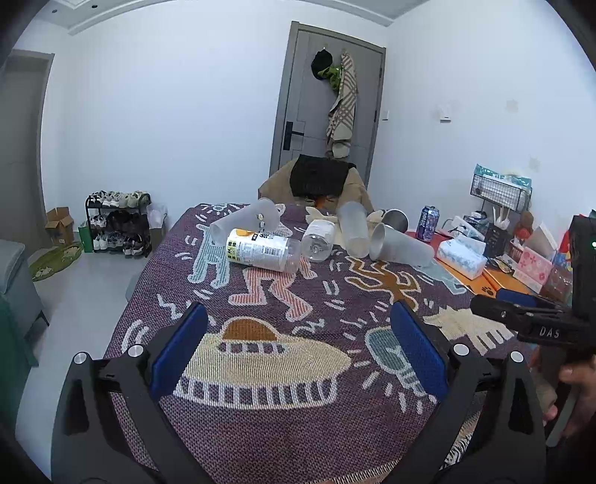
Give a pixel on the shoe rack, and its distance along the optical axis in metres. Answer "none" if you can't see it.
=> column 119, row 223, 1.47 meters
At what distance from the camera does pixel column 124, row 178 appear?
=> 1.53 meters
